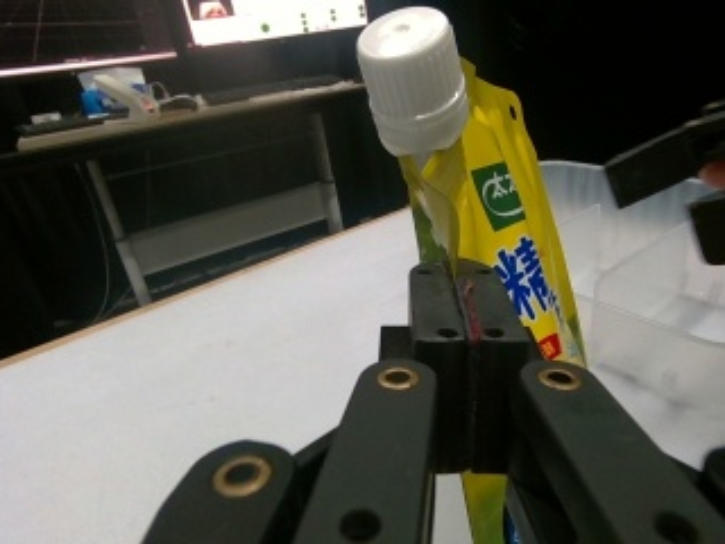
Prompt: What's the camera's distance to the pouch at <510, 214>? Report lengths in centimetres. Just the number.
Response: 12.7

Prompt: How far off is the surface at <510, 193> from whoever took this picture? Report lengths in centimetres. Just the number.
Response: 12.7

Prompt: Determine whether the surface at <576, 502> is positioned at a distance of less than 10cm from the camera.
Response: Yes

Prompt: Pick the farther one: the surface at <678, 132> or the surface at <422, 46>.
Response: surface at <678, 132>

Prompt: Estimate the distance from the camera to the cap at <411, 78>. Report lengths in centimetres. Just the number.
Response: 8.8

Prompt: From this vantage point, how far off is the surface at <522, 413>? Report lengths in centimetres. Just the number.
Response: 6.8

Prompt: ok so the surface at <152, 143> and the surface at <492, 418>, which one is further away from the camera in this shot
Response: surface at <152, 143>

